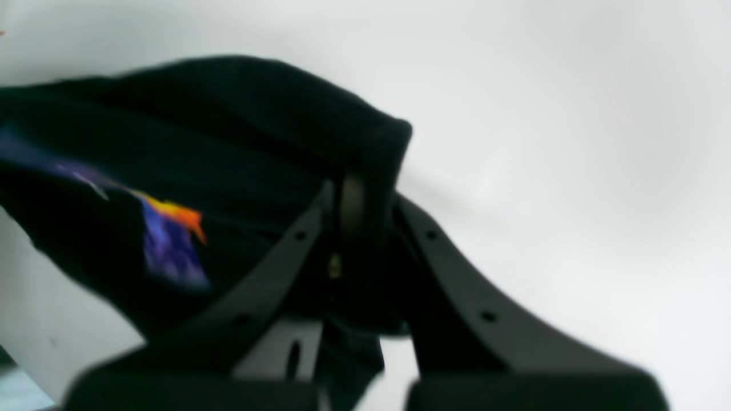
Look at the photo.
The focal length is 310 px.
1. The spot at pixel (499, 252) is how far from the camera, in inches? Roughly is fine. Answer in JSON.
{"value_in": 9}
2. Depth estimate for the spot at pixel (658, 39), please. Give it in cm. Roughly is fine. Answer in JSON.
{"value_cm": 18}
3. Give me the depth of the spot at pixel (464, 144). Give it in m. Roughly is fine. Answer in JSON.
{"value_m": 0.23}
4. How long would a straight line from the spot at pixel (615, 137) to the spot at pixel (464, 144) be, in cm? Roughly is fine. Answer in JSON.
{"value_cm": 9}
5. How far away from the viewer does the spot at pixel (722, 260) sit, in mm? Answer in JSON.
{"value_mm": 188}
